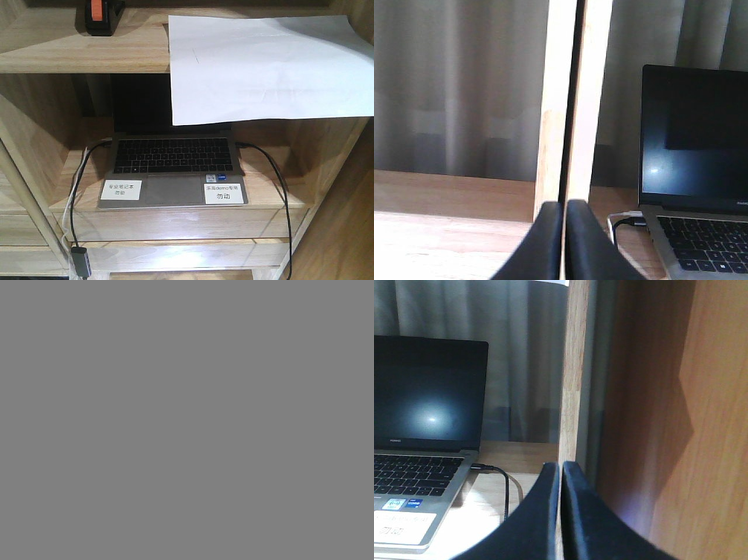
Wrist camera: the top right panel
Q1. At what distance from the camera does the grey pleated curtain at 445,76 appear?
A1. 24.6 inches

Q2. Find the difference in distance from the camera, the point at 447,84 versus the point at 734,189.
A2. 3.6 inches

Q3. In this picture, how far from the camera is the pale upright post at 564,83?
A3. 10.4 inches

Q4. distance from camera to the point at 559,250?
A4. 3.5 inches

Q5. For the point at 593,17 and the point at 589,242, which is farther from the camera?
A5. the point at 593,17

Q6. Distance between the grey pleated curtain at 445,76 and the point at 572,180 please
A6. 17.0 inches

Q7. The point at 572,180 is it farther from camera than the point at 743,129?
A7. no

